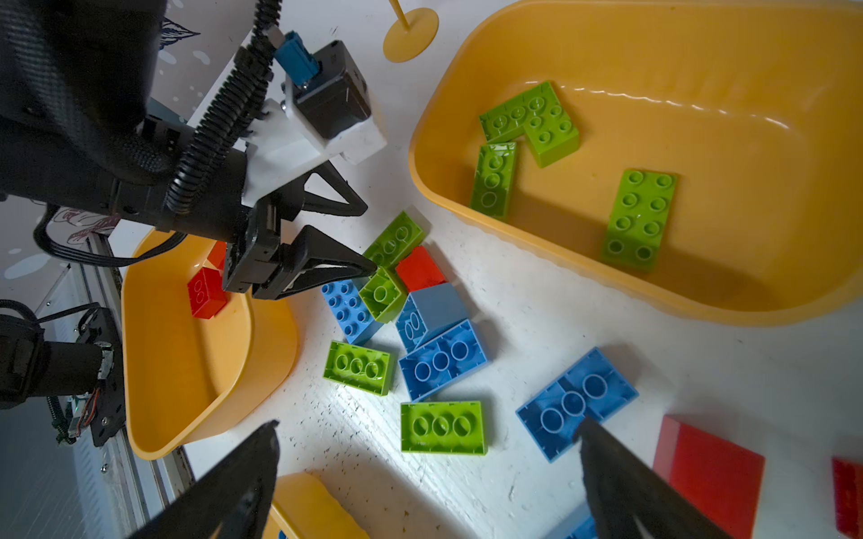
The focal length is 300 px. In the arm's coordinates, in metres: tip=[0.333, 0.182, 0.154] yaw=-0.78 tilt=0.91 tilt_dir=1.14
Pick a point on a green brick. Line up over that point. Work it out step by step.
Green brick: pixel (442, 427)
Where the gripper would land: (506, 410)
Gap right in the image ≈ -0.047 m
Gap up in the image ≈ -0.012 m
Image right, in the arm's axes = (cos(yaw), sin(yaw)) = (cos(-0.78), sin(-0.78)) = (0.711, -0.703)
Image up, in the arm's axes = (-sin(yaw), cos(yaw)) = (0.703, 0.711)
Move = gap right · image right + gap up · image up = -0.047 · (0.711, -0.703) + (-0.012) · (0.703, 0.711) = (-0.042, 0.025) m
Goal = tip + move = (0.333, 0.182) + (-0.042, 0.025) = (0.291, 0.207) m
Length of the move = √((-0.042)² + 0.025²) = 0.049 m
Lined up before moving (within 0.02 m)? 0.049 ≥ 0.02, so no
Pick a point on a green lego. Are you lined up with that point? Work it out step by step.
Green lego: pixel (361, 367)
Where the gripper would land: (506, 410)
Gap right in the image ≈ -0.119 m
Gap up in the image ≈ 0.030 m
Image right, in the arm's axes = (cos(yaw), sin(yaw)) = (cos(-0.78), sin(-0.78)) = (0.711, -0.703)
Image up, in the arm's axes = (-sin(yaw), cos(yaw)) = (0.703, 0.711)
Move = gap right · image right + gap up · image up = -0.119 · (0.711, -0.703) + 0.030 · (0.703, 0.711) = (-0.064, 0.105) m
Goal = tip + move = (0.333, 0.182) + (-0.064, 0.105) = (0.269, 0.287) m
Length of the move = √((-0.064)² + 0.105²) = 0.123 m
Lined up (within 0.02 m)? 0.123 ≥ 0.02, so no
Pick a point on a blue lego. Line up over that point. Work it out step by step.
Blue lego: pixel (433, 311)
Where the gripper would land: (506, 410)
Gap right in the image ≈ -0.041 m
Gap up in the image ≈ 0.063 m
Image right, in the arm's axes = (cos(yaw), sin(yaw)) = (cos(-0.78), sin(-0.78)) = (0.711, -0.703)
Image up, in the arm's axes = (-sin(yaw), cos(yaw)) = (0.703, 0.711)
Move = gap right · image right + gap up · image up = -0.041 · (0.711, -0.703) + 0.063 · (0.703, 0.711) = (0.015, 0.074) m
Goal = tip + move = (0.333, 0.182) + (0.015, 0.074) = (0.348, 0.256) m
Length of the move = √(0.015² + 0.074²) = 0.076 m
Lined up before moving (within 0.02 m)? 0.076 ≥ 0.02, so no
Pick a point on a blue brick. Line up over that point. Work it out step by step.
Blue brick: pixel (591, 390)
Where the gripper would land: (506, 410)
Gap right in the image ≈ 0.056 m
Gap up in the image ≈ 0.012 m
Image right, in the arm's axes = (cos(yaw), sin(yaw)) = (cos(-0.78), sin(-0.78)) = (0.711, -0.703)
Image up, in the arm's axes = (-sin(yaw), cos(yaw)) = (0.703, 0.711)
Move = gap right · image right + gap up · image up = 0.056 · (0.711, -0.703) + 0.012 · (0.703, 0.711) = (0.048, -0.031) m
Goal = tip + move = (0.333, 0.182) + (0.048, -0.031) = (0.381, 0.151) m
Length of the move = √(0.048² + (-0.031)²) = 0.057 m
Lined up before moving (within 0.02 m)? 0.057 ≥ 0.02, so no
